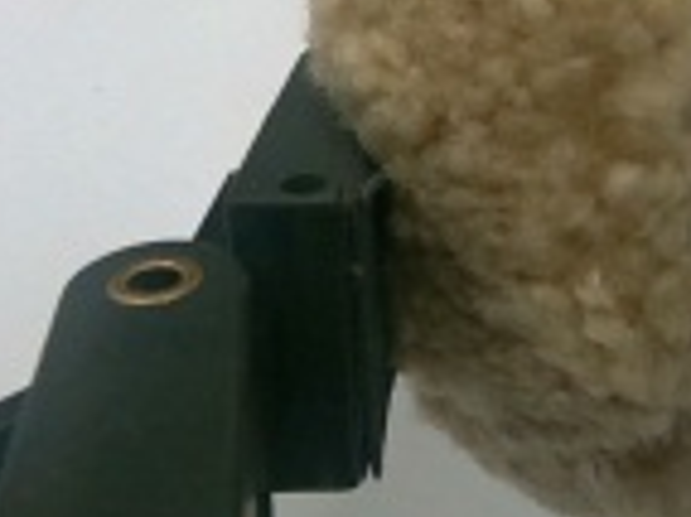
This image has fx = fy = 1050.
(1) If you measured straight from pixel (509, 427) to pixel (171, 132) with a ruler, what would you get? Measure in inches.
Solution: 5 in.
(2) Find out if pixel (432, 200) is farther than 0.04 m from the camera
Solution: Yes.
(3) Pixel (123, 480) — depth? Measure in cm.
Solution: 6 cm.
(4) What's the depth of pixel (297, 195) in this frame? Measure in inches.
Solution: 3 in.
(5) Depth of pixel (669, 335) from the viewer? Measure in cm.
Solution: 9 cm.
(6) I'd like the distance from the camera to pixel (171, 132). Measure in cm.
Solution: 21 cm.
